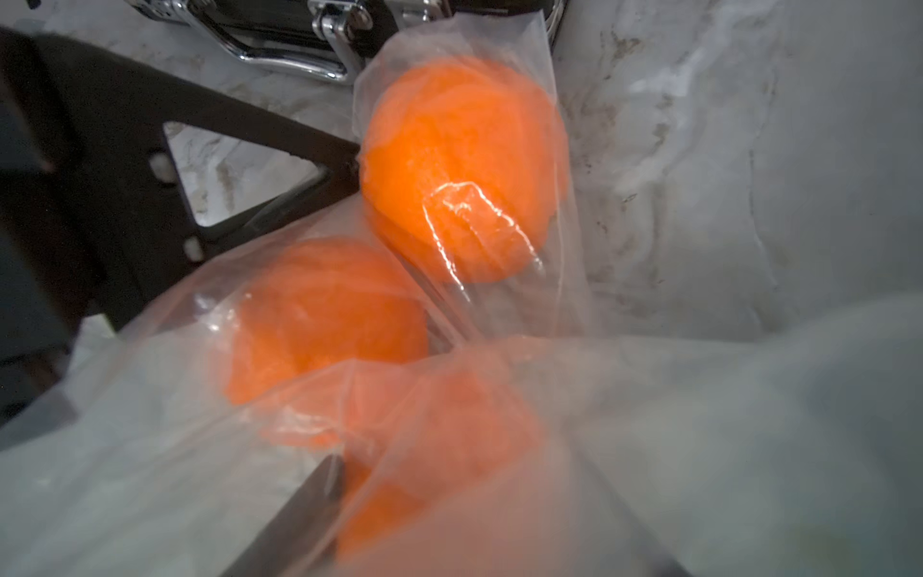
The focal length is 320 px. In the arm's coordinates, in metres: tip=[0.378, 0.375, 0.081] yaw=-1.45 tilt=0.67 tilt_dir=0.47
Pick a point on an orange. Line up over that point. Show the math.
Orange: pixel (463, 161)
Where the gripper would land: (489, 422)
Offset right in the picture ≈ 0.003 m
Offset up in the picture ≈ 0.088 m
Picture right, in the arm's axes = (cos(yaw), sin(yaw)) = (cos(-1.45), sin(-1.45)) = (0.121, -0.993)
Picture up, in the arm's axes = (-sin(yaw), cos(yaw)) = (0.993, 0.121)
Move = offset right × picture right + offset up × picture up = 0.003 × (0.121, -0.993) + 0.088 × (0.993, 0.121) = (0.088, 0.008) m
New position = tip + move = (0.378, 0.375) + (0.088, 0.008) = (0.466, 0.383) m
Distance to move = √(0.088² + 0.008²) = 0.088 m
Lined up before the move (within 0.02 m)? 0.088 ≥ 0.02, so no
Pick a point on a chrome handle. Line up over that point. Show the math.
Chrome handle: pixel (286, 61)
Where the gripper would land: (489, 422)
Offset right in the picture ≈ -0.117 m
Offset up in the picture ≈ 0.188 m
Picture right, in the arm's axes = (cos(yaw), sin(yaw)) = (cos(-1.45), sin(-1.45)) = (0.121, -0.993)
Picture up, in the arm's axes = (-sin(yaw), cos(yaw)) = (0.993, 0.121)
Move = offset right × picture right + offset up × picture up = -0.117 × (0.121, -0.993) + 0.188 × (0.993, 0.121) = (0.173, 0.139) m
New position = tip + move = (0.378, 0.375) + (0.173, 0.139) = (0.551, 0.514) m
Distance to move = √(0.173² + 0.139²) = 0.222 m
Lined up before the move (within 0.02 m)? 0.222 ≥ 0.02, so no
